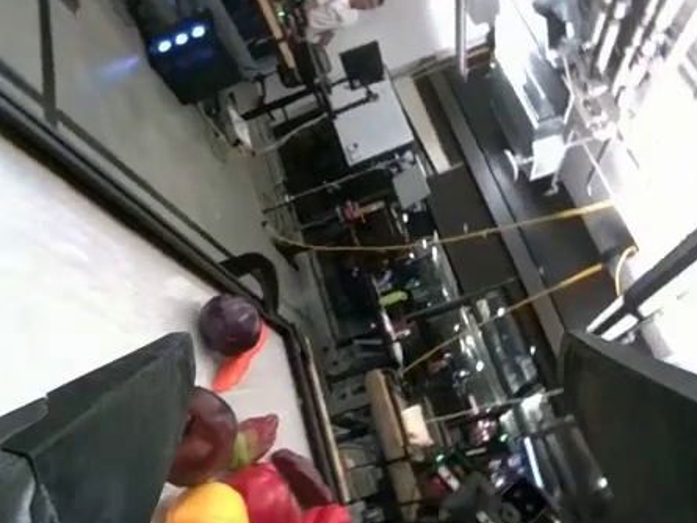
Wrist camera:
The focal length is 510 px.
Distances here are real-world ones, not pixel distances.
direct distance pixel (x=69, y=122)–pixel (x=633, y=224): 390 cm
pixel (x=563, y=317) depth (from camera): 459 cm
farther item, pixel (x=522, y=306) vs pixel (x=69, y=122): Pixel (x=522, y=306)
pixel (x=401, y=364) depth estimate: 469 cm
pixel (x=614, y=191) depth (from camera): 416 cm
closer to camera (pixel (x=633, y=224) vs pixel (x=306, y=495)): Pixel (x=306, y=495)
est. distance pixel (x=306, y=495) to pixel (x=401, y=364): 415 cm
